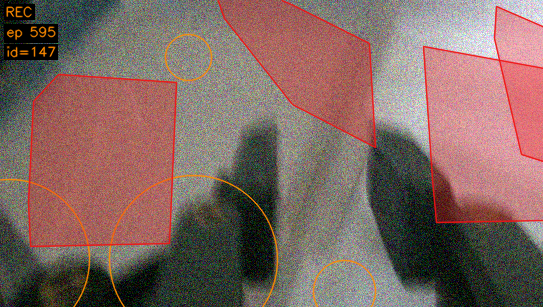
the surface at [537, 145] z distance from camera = 0.110 meters.
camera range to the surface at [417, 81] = 0.145 meters.
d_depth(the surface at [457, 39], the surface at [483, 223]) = 0.083 meters.
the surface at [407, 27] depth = 0.164 meters.
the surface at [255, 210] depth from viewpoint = 0.076 meters.
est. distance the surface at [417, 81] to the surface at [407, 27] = 0.035 meters.
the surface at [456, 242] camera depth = 0.066 meters.
